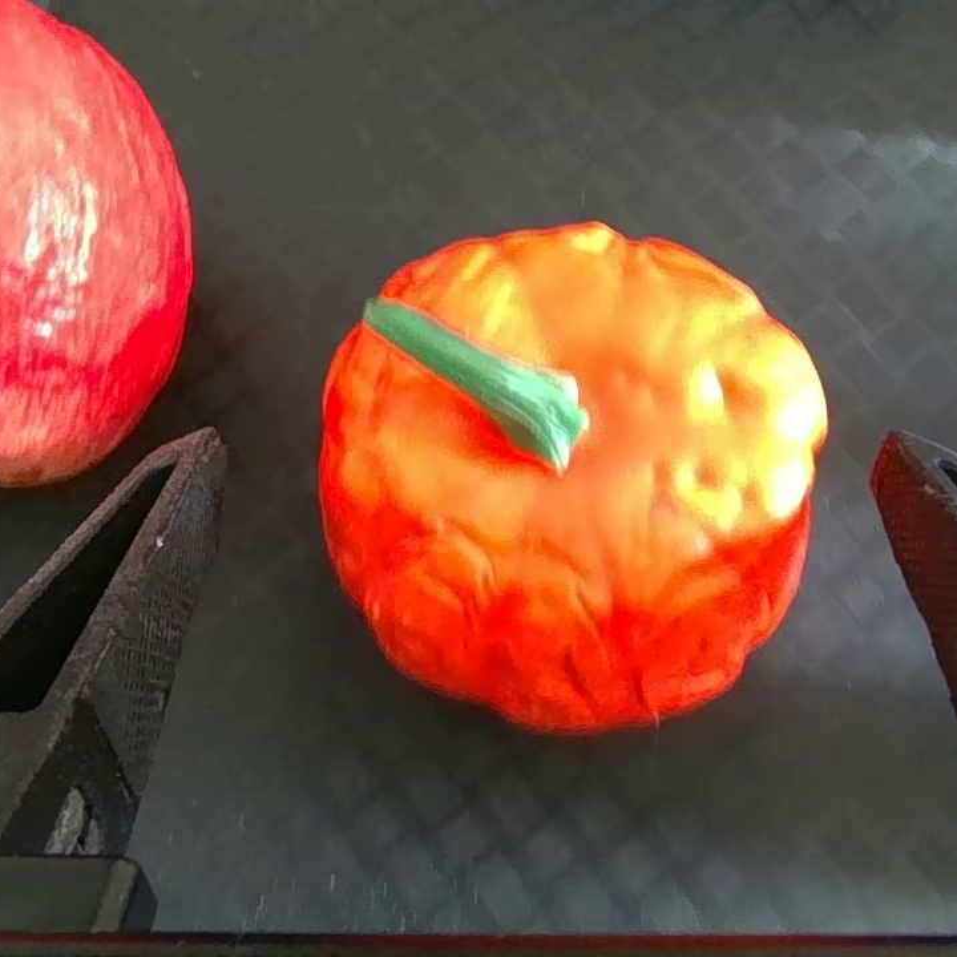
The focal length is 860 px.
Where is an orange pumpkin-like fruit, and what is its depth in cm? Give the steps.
Pixel: (566, 480)
Edge pixels: (320, 433), (810, 518)
Span in pixels = √((810 − 320)² + (518 − 433)²) = 497 px
Real span ≈ 6.7 cm
Depth = focal length × real span / span in pixels = 860 × 6.7 / 497 = 11.6 cm
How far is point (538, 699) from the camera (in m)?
0.12
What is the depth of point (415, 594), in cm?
11.2
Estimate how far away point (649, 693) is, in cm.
11.4
